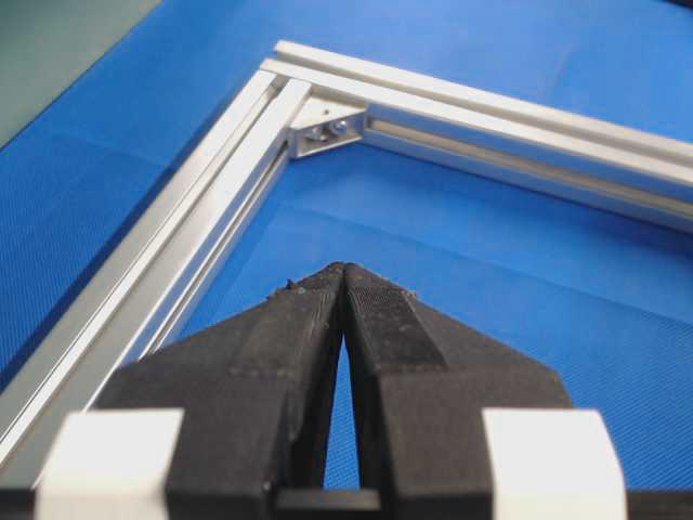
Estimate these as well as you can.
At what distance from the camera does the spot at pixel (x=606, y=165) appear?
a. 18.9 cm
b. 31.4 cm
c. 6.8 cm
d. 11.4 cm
b
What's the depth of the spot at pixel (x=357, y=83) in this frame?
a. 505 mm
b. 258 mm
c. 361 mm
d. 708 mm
c
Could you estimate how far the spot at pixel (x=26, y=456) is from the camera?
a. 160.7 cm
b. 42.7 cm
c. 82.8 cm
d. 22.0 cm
d
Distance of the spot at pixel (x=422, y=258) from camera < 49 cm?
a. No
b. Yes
b
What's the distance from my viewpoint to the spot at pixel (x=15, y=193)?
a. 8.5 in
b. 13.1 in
b
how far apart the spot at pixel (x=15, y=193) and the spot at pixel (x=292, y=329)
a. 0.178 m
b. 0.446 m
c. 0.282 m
c
